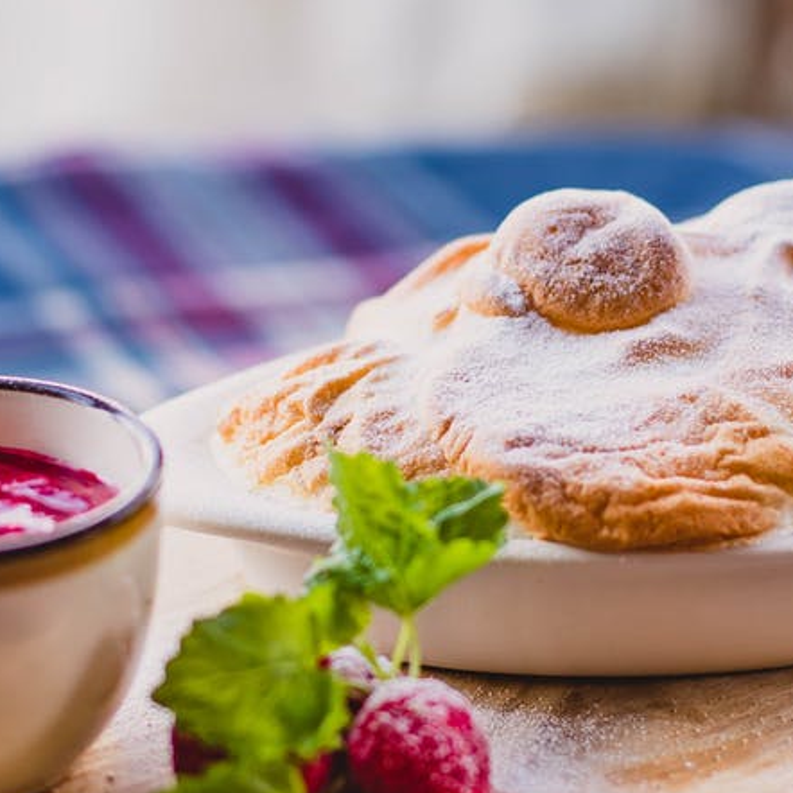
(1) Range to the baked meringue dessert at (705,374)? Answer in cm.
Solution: 52.6cm
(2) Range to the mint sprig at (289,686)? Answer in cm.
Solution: 46.8cm
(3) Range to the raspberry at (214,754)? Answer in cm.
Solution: 47.6cm
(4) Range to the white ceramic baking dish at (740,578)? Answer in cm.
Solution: 50.8cm
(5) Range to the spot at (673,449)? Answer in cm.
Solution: 50.8cm
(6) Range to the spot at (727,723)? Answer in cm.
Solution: 50.9cm
